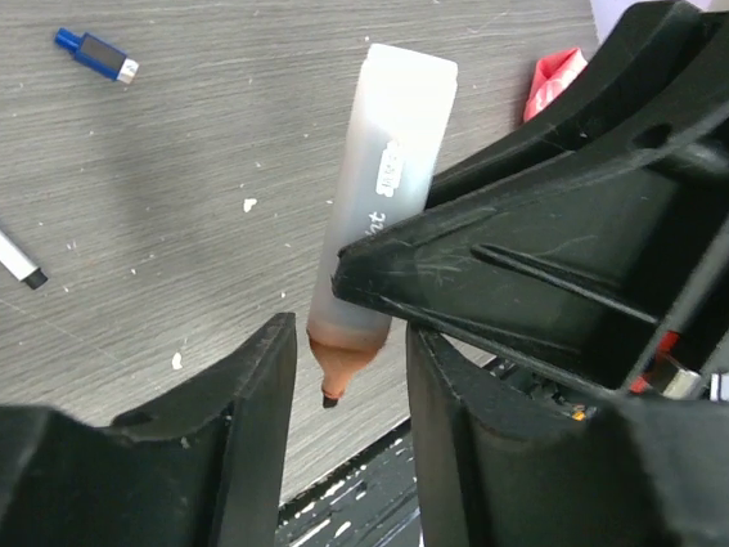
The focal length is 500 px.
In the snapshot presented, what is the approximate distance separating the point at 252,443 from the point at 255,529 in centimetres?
1.7

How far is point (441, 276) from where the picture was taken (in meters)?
0.126

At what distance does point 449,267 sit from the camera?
0.412ft

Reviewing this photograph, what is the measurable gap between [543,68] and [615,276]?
443mm

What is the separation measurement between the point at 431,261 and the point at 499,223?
0.019 metres

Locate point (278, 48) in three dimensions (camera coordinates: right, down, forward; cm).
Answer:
(-5.9, -15.4, 34.2)

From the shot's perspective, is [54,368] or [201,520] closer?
[201,520]

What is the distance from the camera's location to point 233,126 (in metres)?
0.320

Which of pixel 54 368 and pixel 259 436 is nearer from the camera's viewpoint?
pixel 259 436

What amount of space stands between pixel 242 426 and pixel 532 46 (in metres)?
0.552

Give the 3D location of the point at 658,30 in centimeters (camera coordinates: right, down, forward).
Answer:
(7.9, -6.5, 13.4)

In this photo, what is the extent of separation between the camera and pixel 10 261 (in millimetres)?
238

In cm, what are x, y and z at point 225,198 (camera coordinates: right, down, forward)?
(-8.7, -4.7, 31.4)

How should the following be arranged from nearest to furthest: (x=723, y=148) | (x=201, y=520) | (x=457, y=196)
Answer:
(x=201, y=520), (x=723, y=148), (x=457, y=196)

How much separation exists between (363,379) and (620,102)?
272 mm

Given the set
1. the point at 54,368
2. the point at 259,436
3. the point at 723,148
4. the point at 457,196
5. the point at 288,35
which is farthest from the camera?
the point at 288,35

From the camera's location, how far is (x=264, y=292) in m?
0.327

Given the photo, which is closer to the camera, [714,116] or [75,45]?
[714,116]

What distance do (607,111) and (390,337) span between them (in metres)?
0.269

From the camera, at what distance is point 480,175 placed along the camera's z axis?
0.141m

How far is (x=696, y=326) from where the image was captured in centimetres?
13.0

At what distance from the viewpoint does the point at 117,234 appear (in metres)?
0.275

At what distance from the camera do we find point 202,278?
0.993 feet
